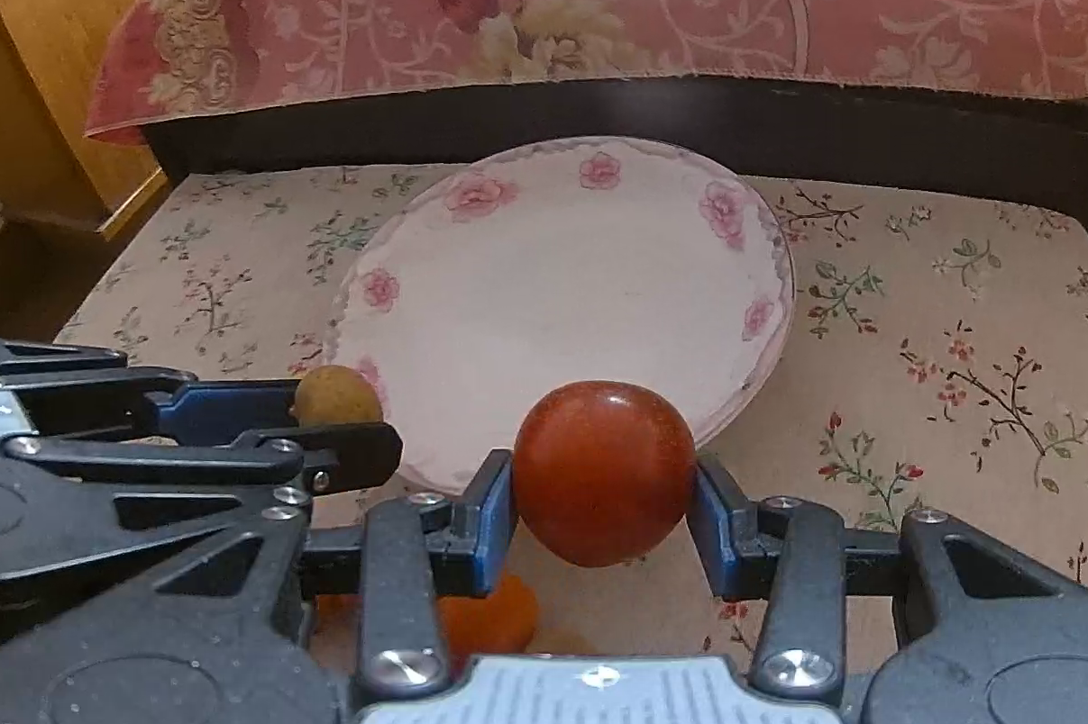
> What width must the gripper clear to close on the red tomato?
3.5 centimeters
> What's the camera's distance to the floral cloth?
22.8 centimeters
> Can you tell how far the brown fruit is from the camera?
18.0 centimeters
